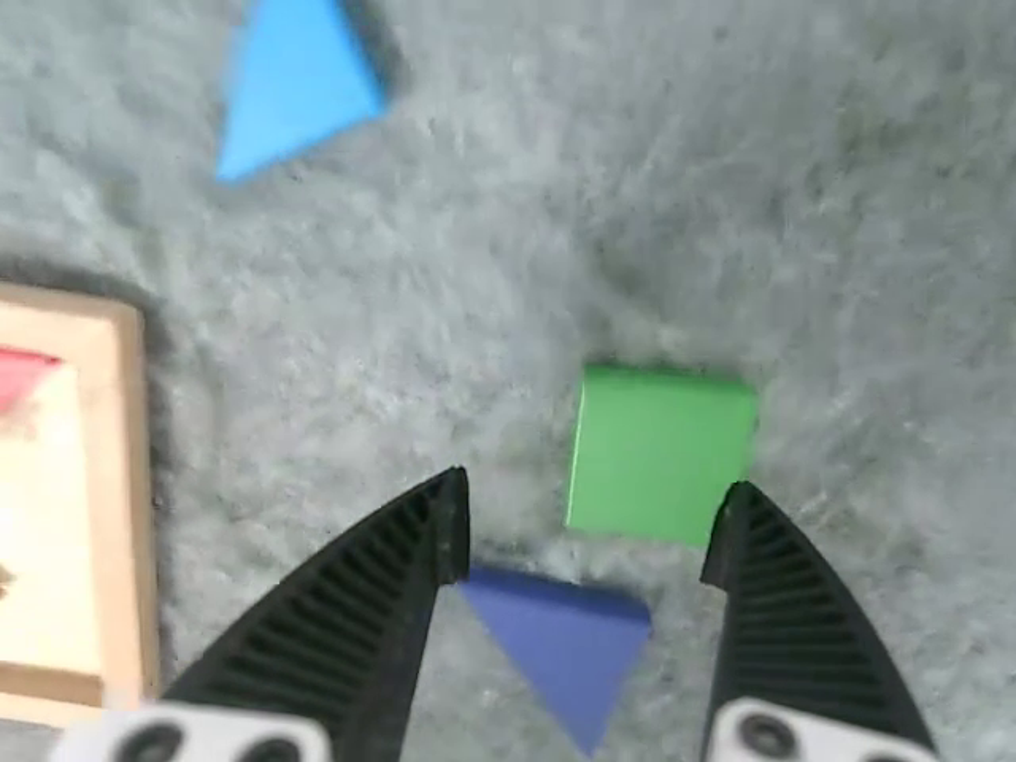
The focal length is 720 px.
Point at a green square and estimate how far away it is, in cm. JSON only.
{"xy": [661, 451], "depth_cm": 15.1}
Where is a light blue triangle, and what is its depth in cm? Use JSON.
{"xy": [297, 80], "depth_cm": 12.2}
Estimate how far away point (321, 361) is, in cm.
15.5
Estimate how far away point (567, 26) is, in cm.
12.6
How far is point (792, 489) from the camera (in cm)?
16.4
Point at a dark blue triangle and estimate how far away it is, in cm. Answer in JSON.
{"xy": [559, 640], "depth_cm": 17.7}
